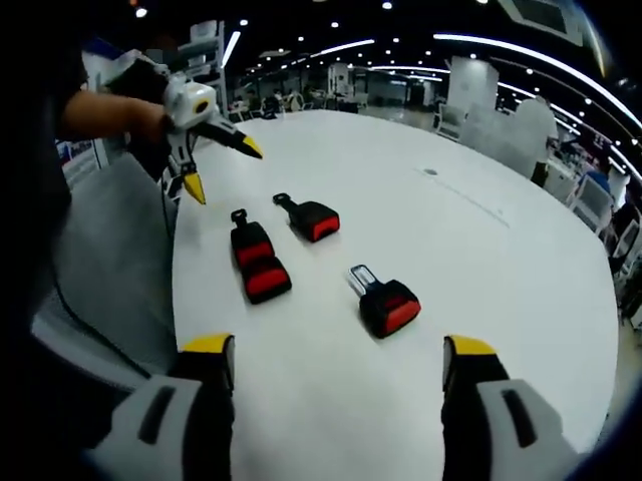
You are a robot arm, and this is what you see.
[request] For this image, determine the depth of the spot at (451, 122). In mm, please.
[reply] Approx. 2148 mm.
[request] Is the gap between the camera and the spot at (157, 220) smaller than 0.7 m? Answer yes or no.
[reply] Yes.
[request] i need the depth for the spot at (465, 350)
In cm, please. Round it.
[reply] Approx. 8 cm.
